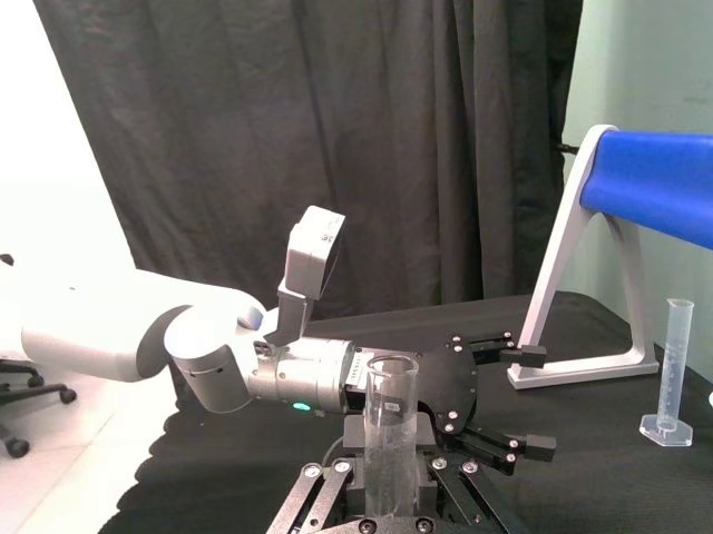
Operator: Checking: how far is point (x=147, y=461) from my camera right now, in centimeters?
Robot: 46 centimeters from the camera.
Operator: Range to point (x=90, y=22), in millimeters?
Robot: 1063 millimeters, roughly.
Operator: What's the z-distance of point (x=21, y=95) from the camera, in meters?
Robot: It's roughly 1.59 meters from the lens.
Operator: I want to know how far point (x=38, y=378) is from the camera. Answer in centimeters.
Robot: That's 208 centimeters.
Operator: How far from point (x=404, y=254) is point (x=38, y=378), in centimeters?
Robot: Approximately 199 centimeters.
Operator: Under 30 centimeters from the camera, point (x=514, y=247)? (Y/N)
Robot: N
